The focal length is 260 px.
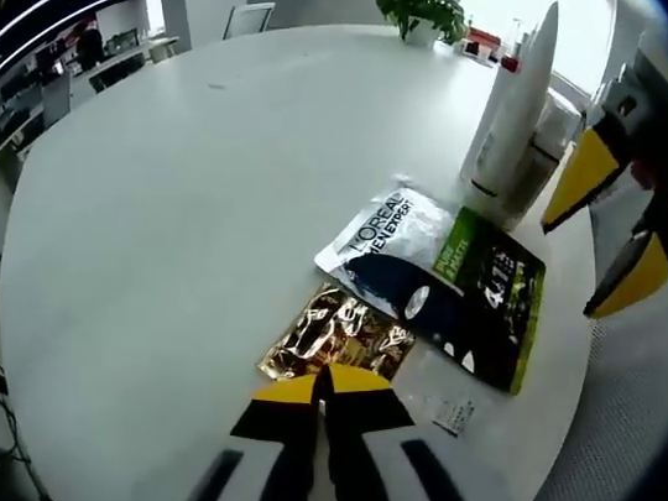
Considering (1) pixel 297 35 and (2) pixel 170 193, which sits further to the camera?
(1) pixel 297 35

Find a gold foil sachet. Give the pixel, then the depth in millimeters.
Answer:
(340,337), 135 millimeters

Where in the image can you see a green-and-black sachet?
[485, 291]

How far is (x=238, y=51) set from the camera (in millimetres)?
528

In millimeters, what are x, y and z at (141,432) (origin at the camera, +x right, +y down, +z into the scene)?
(-104, 103, 88)

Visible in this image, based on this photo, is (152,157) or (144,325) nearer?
(144,325)

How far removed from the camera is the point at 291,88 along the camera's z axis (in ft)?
1.078

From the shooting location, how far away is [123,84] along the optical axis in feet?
1.495

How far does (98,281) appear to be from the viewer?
0.136m

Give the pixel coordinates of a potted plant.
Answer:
(422,6)

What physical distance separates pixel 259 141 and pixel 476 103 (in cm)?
41.1

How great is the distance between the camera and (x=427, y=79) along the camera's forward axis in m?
0.423

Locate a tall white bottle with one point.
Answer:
[513, 99]

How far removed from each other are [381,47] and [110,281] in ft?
2.783

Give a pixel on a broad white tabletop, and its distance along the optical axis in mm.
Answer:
[184, 186], 196 mm

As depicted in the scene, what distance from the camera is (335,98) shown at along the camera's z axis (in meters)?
0.311

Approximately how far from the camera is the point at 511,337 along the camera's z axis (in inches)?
5.37

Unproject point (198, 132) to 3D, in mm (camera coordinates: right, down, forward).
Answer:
(-154, -136, 250)

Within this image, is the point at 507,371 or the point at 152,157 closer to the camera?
the point at 507,371

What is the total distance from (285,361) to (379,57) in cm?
66.0

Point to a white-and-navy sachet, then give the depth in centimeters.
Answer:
(390,241), 17.2 centimeters

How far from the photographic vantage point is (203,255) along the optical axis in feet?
0.519

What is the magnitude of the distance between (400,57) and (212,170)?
0.618m
